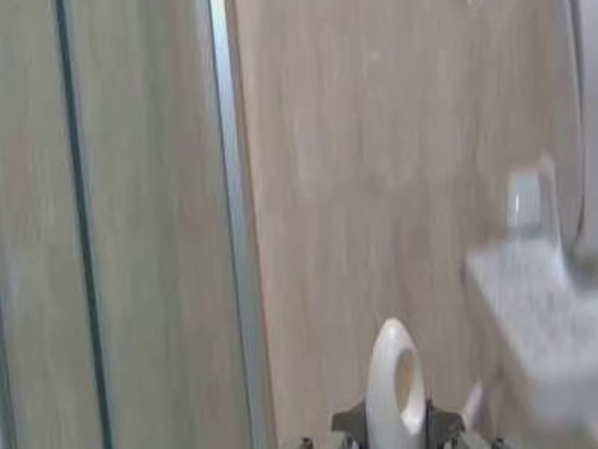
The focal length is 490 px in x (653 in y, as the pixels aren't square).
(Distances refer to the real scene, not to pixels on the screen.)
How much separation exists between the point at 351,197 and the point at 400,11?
234 millimetres

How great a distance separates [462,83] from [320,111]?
0.737 ft

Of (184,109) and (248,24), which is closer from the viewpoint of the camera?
(184,109)

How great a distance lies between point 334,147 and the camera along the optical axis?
0.781 meters

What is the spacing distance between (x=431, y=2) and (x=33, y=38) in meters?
0.637

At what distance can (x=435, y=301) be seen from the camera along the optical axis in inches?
28.50

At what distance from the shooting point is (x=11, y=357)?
36.8cm

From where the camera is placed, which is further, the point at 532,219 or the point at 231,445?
the point at 231,445

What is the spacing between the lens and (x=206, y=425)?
71.0 centimetres

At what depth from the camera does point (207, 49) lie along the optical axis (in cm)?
78.9

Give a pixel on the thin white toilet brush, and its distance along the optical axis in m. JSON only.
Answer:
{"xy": [391, 386], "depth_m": 0.179}

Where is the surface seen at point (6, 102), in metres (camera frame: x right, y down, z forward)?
(-0.456, -0.142, 0.869)

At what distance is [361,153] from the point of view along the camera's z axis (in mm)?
770

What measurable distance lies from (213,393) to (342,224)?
26.7cm

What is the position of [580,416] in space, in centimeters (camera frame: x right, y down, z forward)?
(14.2, 7.2, 22.5)

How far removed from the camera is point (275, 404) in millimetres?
759

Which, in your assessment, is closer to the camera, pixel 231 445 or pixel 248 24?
pixel 231 445

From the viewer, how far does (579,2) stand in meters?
0.381
